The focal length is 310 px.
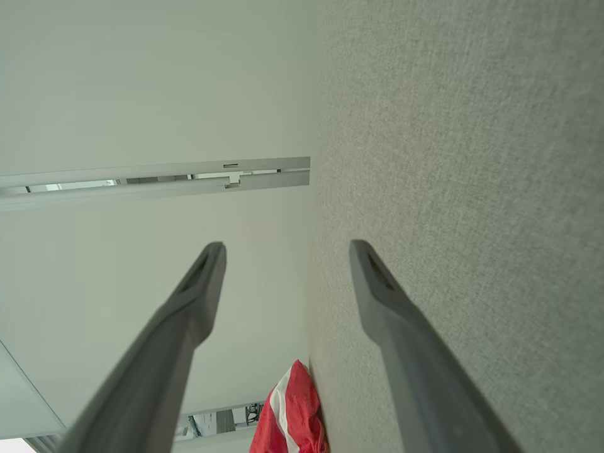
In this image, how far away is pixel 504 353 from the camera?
0.15m

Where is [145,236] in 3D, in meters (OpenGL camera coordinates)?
(-0.416, -0.027, -0.798)

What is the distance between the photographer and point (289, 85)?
0.68 metres

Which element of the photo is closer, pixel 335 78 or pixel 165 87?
pixel 335 78

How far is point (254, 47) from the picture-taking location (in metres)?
0.63

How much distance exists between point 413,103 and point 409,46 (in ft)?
0.10

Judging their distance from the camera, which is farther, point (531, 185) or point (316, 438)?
point (316, 438)

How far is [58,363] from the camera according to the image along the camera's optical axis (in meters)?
0.97

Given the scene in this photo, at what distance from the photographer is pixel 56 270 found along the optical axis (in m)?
0.80

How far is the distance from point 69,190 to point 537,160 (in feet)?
2.85

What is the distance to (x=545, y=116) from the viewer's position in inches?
4.59

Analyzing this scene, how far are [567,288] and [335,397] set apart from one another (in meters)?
0.35

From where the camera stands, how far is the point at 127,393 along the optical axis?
5.8 cm

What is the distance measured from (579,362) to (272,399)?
49.2 centimetres

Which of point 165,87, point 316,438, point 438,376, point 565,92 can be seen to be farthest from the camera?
point 165,87

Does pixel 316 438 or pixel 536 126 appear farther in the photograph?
pixel 316 438

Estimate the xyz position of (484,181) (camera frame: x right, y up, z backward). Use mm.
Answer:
(82, 20, -146)

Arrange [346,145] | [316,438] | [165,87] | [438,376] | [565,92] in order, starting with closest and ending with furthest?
[438,376] → [565,92] → [346,145] → [316,438] → [165,87]

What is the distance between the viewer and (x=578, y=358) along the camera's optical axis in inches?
4.61

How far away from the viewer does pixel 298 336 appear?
3.653 ft

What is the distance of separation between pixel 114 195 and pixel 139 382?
31.44 inches

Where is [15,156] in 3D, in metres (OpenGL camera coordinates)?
(-0.643, 0.158, -0.635)

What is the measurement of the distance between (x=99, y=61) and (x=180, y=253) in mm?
491
